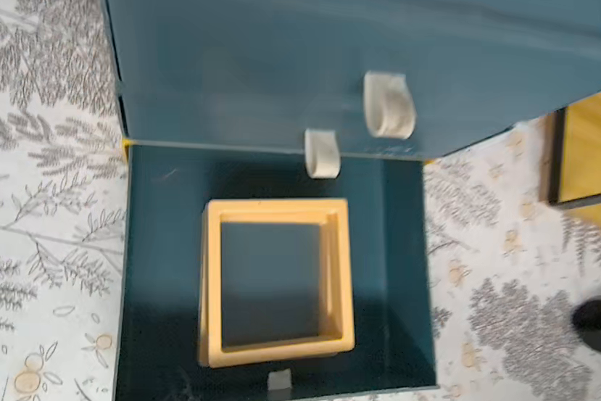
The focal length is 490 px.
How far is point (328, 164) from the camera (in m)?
0.240
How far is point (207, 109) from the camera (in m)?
0.204
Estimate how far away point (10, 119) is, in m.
0.300
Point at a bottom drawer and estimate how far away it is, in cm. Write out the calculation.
Position in the image: (167, 384)
Opposite edges: (123, 286), (429, 302)
Span in pixels = √((429 − 123)² + (302 − 286)²) = 306 px
Physical span ≈ 19.5 cm
Depth = focal length × physical span ÷ span in pixels = 490 × 19.5 ÷ 306 = 31.2 cm
